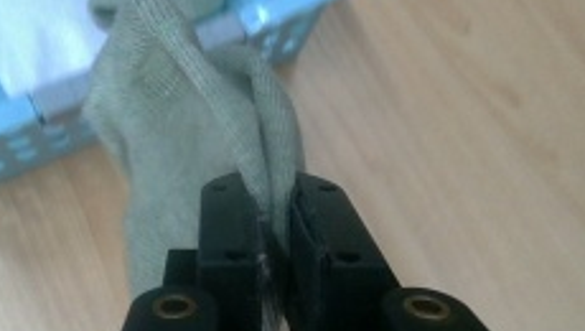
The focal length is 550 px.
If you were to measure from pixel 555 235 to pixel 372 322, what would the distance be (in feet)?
0.844

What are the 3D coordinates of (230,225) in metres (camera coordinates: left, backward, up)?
(0.010, -0.088, -0.010)

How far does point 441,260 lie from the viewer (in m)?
0.284

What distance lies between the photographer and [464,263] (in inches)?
11.28

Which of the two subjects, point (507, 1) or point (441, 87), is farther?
point (507, 1)

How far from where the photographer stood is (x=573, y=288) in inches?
11.69

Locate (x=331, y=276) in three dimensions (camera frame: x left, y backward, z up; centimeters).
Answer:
(-0.5, -7.8, -1.5)

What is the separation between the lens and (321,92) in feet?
0.978

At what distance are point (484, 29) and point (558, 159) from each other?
0.083 metres

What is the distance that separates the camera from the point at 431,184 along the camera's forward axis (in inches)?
11.66

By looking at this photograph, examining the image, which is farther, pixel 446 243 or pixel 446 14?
pixel 446 14

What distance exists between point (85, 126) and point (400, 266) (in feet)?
0.536

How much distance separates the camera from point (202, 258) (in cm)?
7.8

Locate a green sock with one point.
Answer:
(184, 108)

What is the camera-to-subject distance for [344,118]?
0.973 feet

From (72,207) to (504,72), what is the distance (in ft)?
0.803

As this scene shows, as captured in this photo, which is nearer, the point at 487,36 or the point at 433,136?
the point at 433,136

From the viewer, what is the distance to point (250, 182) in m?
0.106
